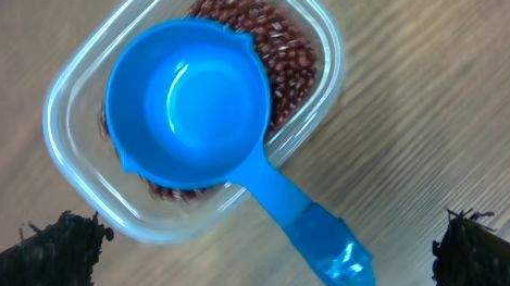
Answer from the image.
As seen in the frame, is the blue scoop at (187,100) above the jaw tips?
yes
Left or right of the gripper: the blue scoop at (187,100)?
left
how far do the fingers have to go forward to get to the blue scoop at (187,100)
approximately 0.136 metres
